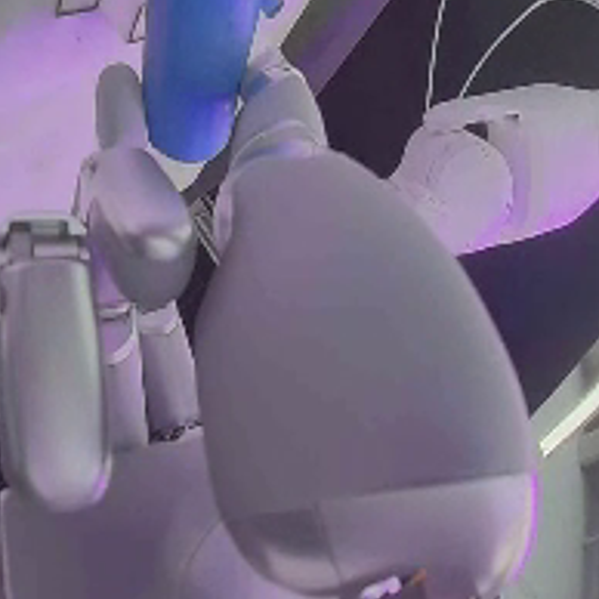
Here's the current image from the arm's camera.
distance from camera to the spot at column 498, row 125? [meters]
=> roughly 0.339 m
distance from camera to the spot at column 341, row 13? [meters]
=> roughly 0.471 m
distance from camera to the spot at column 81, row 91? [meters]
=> roughly 0.167 m
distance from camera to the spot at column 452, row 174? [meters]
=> roughly 0.322 m
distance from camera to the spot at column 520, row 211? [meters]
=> roughly 0.344 m
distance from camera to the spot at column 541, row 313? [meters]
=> roughly 1.066 m
